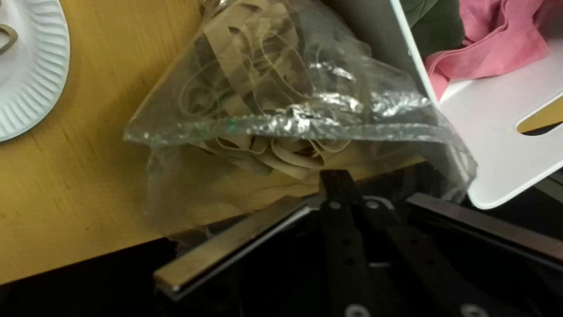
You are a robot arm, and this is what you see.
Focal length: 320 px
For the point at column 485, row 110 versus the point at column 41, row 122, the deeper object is the point at column 485, row 110.
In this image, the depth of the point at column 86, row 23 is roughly 29.7 centimeters.
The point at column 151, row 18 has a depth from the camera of 30.6 centimeters.
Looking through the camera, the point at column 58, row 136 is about 33.5 centimeters away.
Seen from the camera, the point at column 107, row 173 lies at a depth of 36.5 centimeters.
